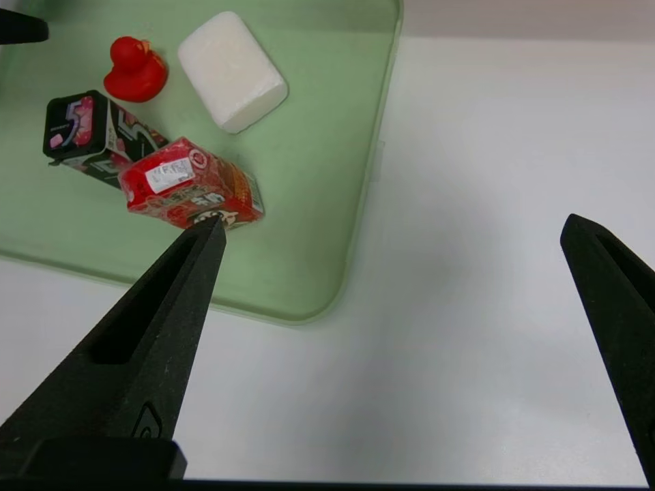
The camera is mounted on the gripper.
Input: How far away does the spot at pixel (247, 188) sit from the point where this was shot? [mm] Format: JSON
Output: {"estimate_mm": 310}
Input: How far away does the spot at pixel (634, 468) sit from the point where this was shot? [mm] Format: JSON
Output: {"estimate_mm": 231}
Input: How far away does the spot at pixel (641, 86) sit from the point where this was shot? [mm] Format: JSON
Output: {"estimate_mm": 274}
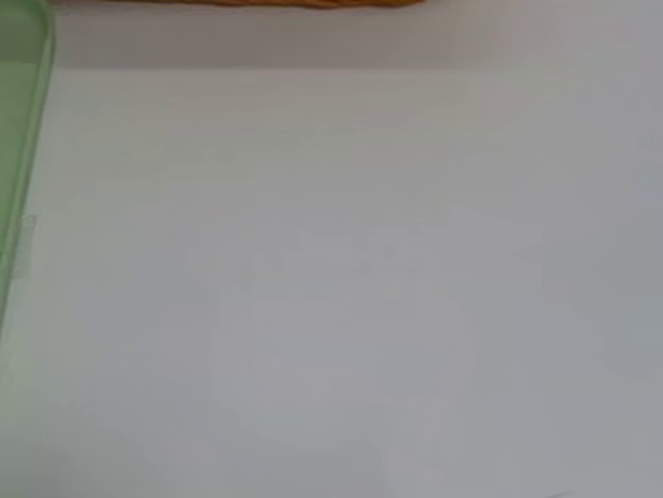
Input: How far away does the spot at pixel (352, 497) sit from the point where this was shot? [mm] Format: JSON
Output: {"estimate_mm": 325}
Input: How far away does the spot at pixel (151, 461) sit from the point where this was shot? [mm] Format: JSON
Output: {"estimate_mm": 330}
Input: How far away does the spot at pixel (270, 315) sit from the point where this was shot? [mm] Format: JSON
Output: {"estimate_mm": 368}
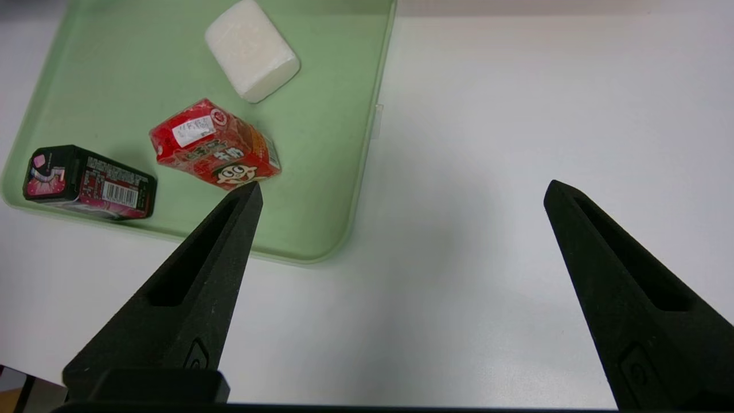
Input: How far away does the spot at pixel (622, 22) sit from the point where this was shot? [mm] Format: JSON
Output: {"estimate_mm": 281}
Input: How far away does the spot at pixel (676, 342) sit from the point where this was shot? [mm] Format: JSON
Output: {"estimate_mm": 63}
Input: How far away does the spot at pixel (545, 53) sit from the point where this was shot? [mm] Format: JSON
Output: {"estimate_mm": 289}
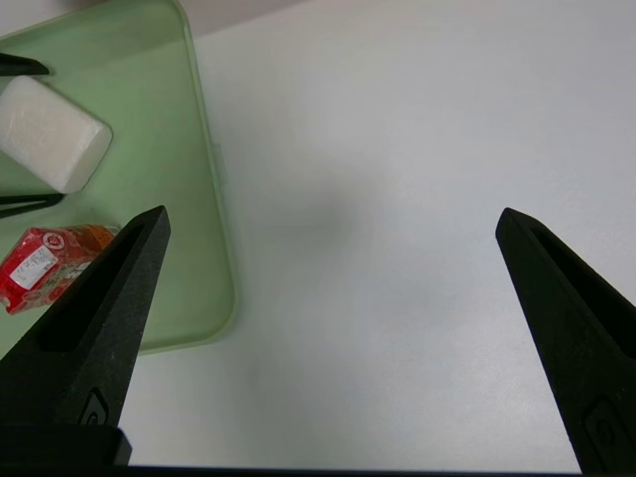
Input: How far away does the spot at pixel (384, 209) sit from the point where this was shot? [mm] Format: JSON
Output: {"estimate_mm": 299}
Input: How far away does the spot at pixel (159, 60) sit from the point where this was shot? [mm] Format: JSON
Output: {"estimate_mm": 325}
Input: How far away does the spot at pixel (217, 152) sit from the point where this was shot? [mm] Format: JSON
Output: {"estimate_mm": 317}
